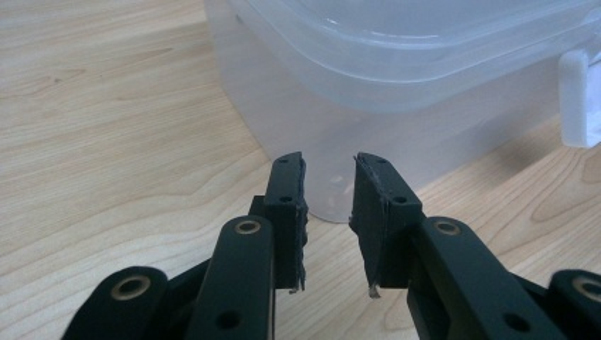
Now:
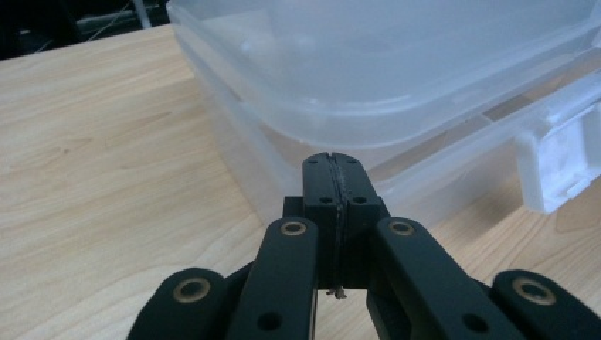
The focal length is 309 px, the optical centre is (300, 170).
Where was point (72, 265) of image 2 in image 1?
[62, 190]
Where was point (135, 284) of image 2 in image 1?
[129, 211]
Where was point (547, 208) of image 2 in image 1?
[589, 143]
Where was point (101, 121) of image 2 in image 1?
[96, 53]
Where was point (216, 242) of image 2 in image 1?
[218, 175]
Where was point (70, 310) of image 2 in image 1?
[58, 234]
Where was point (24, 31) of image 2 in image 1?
out of view
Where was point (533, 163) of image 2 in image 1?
[579, 87]
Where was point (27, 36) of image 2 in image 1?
out of view
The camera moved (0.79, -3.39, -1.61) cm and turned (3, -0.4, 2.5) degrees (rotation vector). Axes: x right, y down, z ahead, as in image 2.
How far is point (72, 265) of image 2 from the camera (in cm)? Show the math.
Match in image 1: (62, 190)
Lens distortion: small
Without the rotation = (62, 190) rotated by (-3, 0.4, -2.5) degrees = (66, 217)
Disparity in y = 217 − 265 = -48 px
Pixels from centre = 217 − 170 = 47 px
Depth = (focal length × move down − pixels from centre × move ahead) / disparity = (309 × (-3.39) − 47 × (-1.61)) / (-48) = (-1047.51 − (-75.67)) / (-48) = -971.84 / (-48) = 20.2 cm
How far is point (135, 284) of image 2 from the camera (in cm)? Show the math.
Match in image 1: (129, 211)
Lens distortion: small
Without the rotation = (129, 211) rotated by (-3, 0.4, -2.5) degrees = (133, 235)
Disparity in y = 235 − 284 = -49 px
Pixels from centre = 235 − 170 = 65 px
Depth = (focal length × move down − pixels from centre × move ahead) / disparity = (309 × (-3.39) − 65 × (-1.61)) / (-49) = (-1047.51 − (-104.65)) / (-49) = -942.86 / (-49) = 19.2 cm
